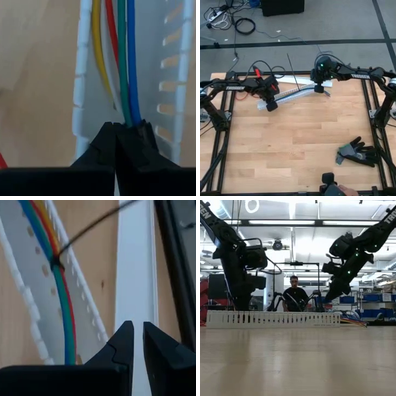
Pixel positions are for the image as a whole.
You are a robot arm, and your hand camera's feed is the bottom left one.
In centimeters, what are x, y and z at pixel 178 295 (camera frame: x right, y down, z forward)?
(10.0, -0.4, 21.1)

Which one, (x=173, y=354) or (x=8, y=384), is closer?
(x=8, y=384)

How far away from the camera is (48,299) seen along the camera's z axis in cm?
19.2

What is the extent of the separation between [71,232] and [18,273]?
79 millimetres

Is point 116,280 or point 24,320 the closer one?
point 24,320

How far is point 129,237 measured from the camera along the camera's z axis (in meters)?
0.234

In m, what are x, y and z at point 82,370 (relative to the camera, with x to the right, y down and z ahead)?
(-0.003, 0.015, 0.036)

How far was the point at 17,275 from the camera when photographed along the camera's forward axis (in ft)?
0.638

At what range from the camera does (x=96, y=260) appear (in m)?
0.217

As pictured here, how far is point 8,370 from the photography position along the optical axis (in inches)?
1.53

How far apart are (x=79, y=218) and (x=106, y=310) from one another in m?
0.124

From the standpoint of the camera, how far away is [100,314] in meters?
0.197

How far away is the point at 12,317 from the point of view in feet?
0.595

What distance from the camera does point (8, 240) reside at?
0.672 feet

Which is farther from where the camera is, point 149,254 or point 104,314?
point 149,254

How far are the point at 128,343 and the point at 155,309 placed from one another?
14.8cm

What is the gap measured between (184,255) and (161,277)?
4.0cm
